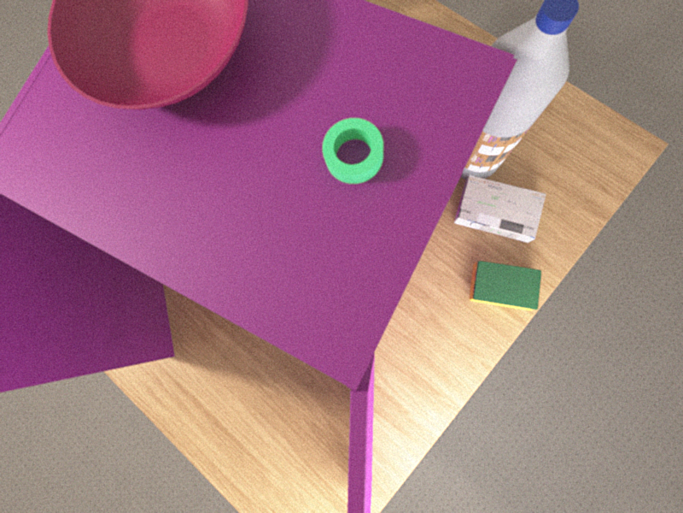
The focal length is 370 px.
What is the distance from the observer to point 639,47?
130.1cm

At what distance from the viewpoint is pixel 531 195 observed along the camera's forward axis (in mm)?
581

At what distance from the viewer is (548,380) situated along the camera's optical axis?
116.9cm

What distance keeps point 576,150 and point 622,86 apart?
980mm

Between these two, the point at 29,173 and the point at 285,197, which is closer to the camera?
the point at 285,197

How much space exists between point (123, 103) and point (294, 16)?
17.6cm

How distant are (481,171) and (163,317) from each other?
0.570 m

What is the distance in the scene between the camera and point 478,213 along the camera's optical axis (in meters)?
0.585

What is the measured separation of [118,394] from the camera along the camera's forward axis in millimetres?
1307

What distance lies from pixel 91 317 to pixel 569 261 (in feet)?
2.262

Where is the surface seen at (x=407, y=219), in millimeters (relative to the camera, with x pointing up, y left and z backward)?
(31, -56, -313)

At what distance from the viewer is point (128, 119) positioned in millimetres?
356

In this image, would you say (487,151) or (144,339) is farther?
(144,339)

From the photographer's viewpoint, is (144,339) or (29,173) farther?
(144,339)

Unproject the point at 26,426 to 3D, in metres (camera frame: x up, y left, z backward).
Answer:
(-0.602, 1.118, -1.324)

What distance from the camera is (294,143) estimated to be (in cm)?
33.4

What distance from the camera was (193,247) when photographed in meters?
0.329
